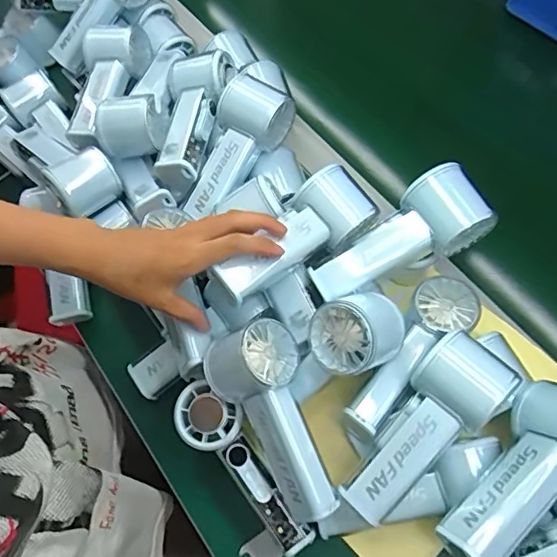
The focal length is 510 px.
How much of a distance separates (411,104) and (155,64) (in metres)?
0.64

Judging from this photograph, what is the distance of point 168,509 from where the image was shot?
0.50 meters

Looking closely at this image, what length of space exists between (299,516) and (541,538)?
168 mm

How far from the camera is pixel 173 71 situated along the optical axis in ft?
1.76

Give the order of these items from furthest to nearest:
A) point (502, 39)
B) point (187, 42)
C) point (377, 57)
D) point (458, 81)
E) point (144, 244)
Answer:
point (377, 57), point (458, 81), point (502, 39), point (187, 42), point (144, 244)

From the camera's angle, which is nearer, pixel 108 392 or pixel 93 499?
pixel 93 499

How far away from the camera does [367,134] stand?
115.5 centimetres

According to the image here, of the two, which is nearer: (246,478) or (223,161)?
(246,478)

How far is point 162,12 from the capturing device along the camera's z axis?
0.61 metres

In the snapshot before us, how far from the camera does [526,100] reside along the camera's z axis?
76.1cm

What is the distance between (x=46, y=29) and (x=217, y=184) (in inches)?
14.42

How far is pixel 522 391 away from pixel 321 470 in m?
0.17

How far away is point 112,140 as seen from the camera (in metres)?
0.51

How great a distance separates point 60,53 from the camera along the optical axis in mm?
584

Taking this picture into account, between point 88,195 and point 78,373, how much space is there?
0.608 ft

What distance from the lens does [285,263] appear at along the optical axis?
1.431ft

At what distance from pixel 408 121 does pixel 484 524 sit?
88.1 centimetres

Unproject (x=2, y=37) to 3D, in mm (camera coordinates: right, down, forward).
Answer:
(-339, -296, 620)

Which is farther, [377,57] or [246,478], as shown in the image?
[377,57]

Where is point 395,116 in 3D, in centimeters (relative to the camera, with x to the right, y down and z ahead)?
(24.4, -33.9, 108.0)

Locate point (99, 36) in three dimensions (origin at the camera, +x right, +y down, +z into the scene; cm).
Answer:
(-19.7, -26.6, 55.8)

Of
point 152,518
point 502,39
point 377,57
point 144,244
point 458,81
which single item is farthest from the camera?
point 377,57

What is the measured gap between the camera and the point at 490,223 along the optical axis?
0.41 metres
